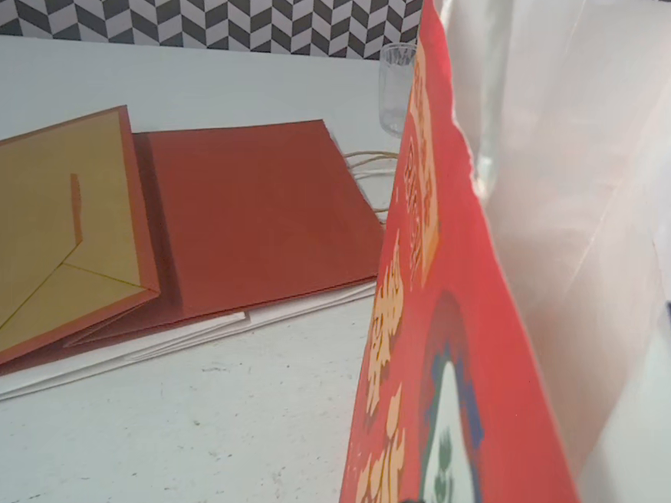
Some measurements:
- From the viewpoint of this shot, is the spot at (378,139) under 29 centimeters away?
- Nope.
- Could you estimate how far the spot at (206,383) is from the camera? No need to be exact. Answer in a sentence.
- The depth is 35 centimeters.
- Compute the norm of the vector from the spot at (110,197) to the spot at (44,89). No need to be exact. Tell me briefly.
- roughly 20 centimeters
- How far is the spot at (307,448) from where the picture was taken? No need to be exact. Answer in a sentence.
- It's roughly 33 centimeters from the lens.
